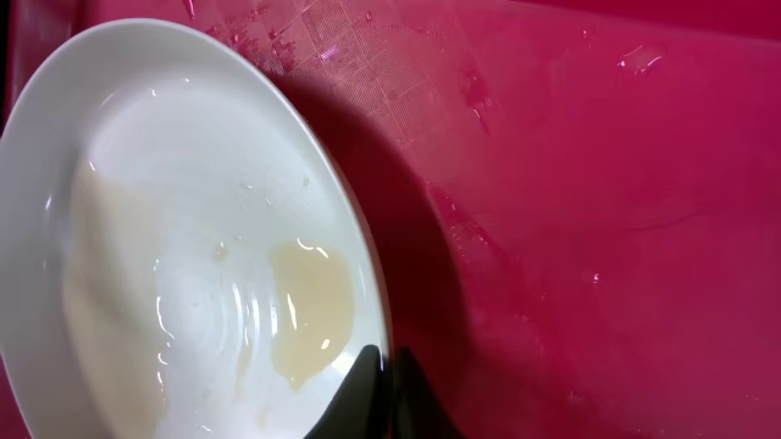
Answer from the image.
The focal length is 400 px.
[request] L/R offset to the red tray at pixel <587, 183> from the tips? Report lengths in cm. Reply in plain English.
[reply] The TCP must translate sideways to align with the red tray at pixel <587, 183>, by 4.5 cm right.
[request] Where do I need to move, side to side and up and down, to be pointing at the white plate at pixel <183, 244>? Report lengths in cm. Reply in plain English.
[reply] Lining the jaws up with the white plate at pixel <183, 244> requires a translation of 7.0 cm left and 0.6 cm up.
[request] how much up/down does the arm need to go, in the tool frame, to face the red tray at pixel <587, 183> straight on
Report lengths in cm. Reply in plain English.
[reply] Aligning the fingers with the red tray at pixel <587, 183>, as seen in the wrist camera, takes a vertical move of 4.1 cm up.
[request] How far does the camera sit from the white plate at pixel <183, 244>? Report lengths in cm. Reply in plain English.
[reply] The distance from the camera to the white plate at pixel <183, 244> is 13.6 cm.
